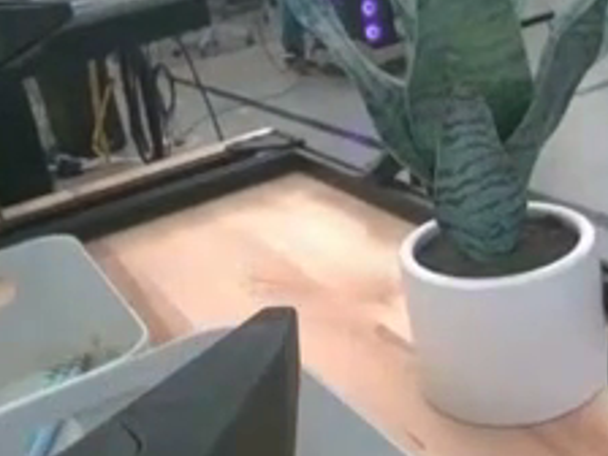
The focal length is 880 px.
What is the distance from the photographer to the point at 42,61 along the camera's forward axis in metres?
1.15

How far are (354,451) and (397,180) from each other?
1.365ft

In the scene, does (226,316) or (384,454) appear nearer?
(384,454)

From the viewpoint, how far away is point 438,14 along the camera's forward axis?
0.34 m

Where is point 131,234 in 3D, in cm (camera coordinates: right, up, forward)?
(-14.4, -0.5, 75.9)

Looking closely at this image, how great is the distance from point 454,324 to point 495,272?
0.03 metres

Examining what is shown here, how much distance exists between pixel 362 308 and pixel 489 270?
6.05 inches

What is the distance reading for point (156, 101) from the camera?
62.99 inches

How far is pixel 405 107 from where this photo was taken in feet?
1.31

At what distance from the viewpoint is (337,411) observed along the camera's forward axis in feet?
1.00

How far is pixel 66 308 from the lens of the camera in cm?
56.7

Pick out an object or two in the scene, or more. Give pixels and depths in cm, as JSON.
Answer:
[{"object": "plant", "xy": [489, 237], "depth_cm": 40.1}]

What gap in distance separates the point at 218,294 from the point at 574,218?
0.888 ft

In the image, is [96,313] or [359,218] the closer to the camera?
[96,313]

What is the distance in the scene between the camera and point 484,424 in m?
0.41

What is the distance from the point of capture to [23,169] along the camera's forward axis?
1151 mm

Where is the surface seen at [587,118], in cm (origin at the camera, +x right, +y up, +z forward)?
(119.0, 46.1, 360.3)

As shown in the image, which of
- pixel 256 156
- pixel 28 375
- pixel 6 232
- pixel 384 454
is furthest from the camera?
pixel 256 156
